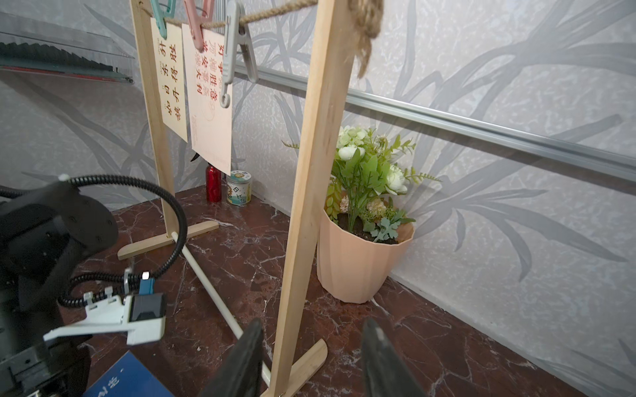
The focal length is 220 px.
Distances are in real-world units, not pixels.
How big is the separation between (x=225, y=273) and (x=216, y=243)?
106 millimetres

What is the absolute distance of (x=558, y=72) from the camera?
0.372 metres

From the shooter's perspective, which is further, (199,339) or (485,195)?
(485,195)

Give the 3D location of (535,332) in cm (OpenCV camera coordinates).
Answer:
(49.2, 27.1, 48.6)

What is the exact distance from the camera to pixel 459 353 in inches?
17.83

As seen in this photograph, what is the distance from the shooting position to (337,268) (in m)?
0.460

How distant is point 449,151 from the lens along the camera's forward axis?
0.491 meters

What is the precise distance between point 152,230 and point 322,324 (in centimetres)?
48.5

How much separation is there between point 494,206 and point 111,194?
0.993 meters

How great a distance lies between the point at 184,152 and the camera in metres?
0.785

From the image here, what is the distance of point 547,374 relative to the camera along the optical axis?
451 millimetres

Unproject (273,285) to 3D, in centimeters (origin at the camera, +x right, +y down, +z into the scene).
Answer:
(-8.5, 18.3, 50.9)

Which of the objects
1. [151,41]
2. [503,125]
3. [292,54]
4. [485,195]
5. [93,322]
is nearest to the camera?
[93,322]

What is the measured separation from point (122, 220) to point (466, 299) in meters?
0.905

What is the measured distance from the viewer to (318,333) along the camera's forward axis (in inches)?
17.12

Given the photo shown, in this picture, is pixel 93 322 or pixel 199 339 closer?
pixel 93 322

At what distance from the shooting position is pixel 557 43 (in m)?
0.364
